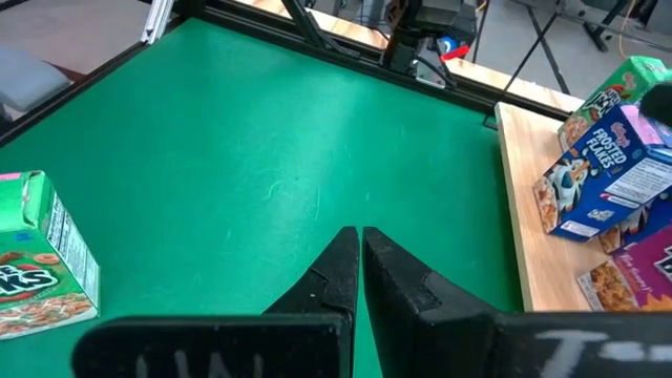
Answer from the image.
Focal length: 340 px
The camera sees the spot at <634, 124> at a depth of 285 millimeters.
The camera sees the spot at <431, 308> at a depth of 59 millimeters.
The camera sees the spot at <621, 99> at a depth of 388 millimeters.
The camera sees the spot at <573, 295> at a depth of 307 millimeters.
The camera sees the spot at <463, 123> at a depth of 536 millimeters.
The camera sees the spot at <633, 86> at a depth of 377 millimeters.
